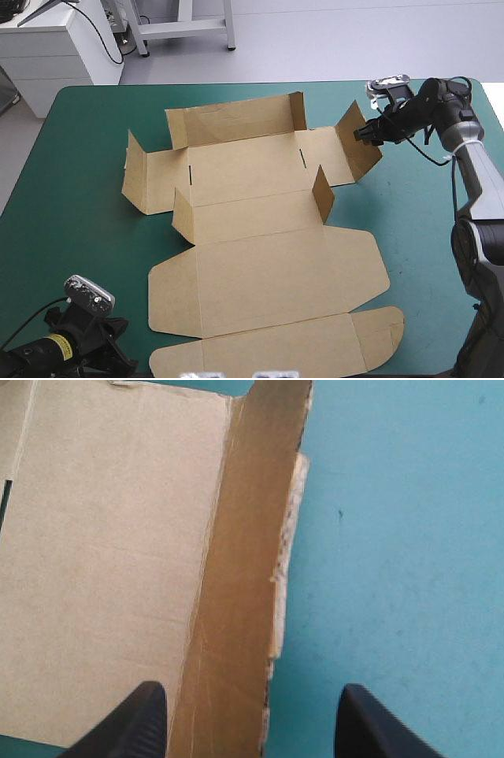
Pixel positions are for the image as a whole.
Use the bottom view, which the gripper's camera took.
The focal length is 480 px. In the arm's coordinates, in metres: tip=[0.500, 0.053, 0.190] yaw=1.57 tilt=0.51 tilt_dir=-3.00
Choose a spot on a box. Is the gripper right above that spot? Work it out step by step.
Box: pixel (101, 574)
Where the gripper would land: (253, 710)
Gap right in the picture ~ -0.081 m
Gap up in the picture ~ 0.054 m
Picture right, in the arm's axes = (cos(yaw), sin(yaw)) = (cos(1.57), sin(1.57)) = (0.001, 1.000)
Picture up, in the arm's axes = (-sin(yaw), cos(yaw)) = (-1.000, 0.001)
Move = gap right * picture right + gap up * picture up = -0.081 * (0.001, 1.000) + 0.054 * (-1.000, 0.001) = (-0.054, -0.081) m
Goal = tip + move = (0.500, 0.053) + (-0.054, -0.081) = (0.446, -0.028) m
Length of the move = sqrt((-0.054)**2 + (-0.081)**2) = 0.097 m
Lined up (within 0.02 m)? 0.097 >= 0.02, so no
